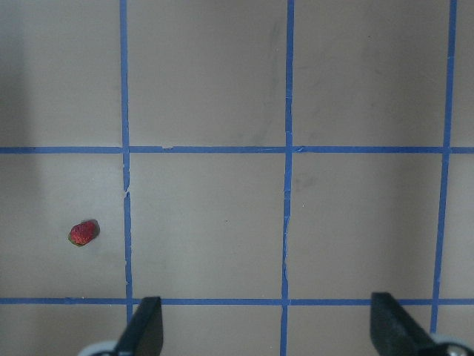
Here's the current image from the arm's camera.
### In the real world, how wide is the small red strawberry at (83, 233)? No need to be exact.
Around 0.03 m across.

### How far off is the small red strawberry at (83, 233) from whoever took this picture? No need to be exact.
I'd say 0.50 m.

